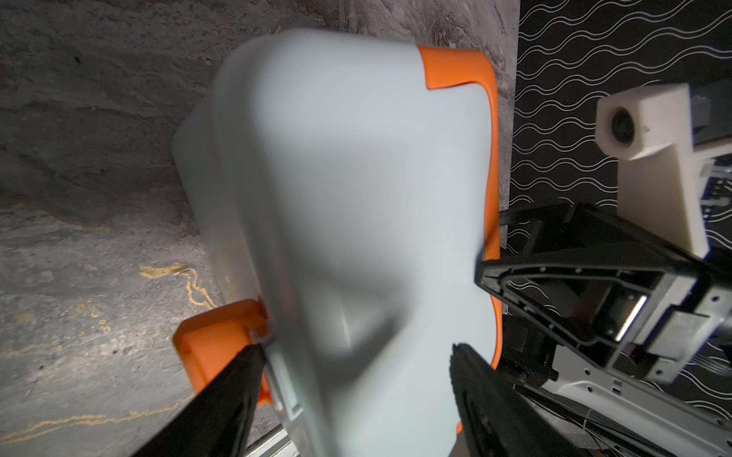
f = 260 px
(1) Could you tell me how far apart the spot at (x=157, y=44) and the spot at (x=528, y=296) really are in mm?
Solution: 275 mm
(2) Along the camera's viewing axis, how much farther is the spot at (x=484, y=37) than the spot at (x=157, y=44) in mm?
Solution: 299 mm
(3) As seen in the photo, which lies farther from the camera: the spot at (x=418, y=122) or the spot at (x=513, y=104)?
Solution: the spot at (x=513, y=104)
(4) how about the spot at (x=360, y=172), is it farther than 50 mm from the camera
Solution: yes
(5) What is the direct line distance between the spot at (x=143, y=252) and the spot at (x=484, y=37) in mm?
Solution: 569 mm
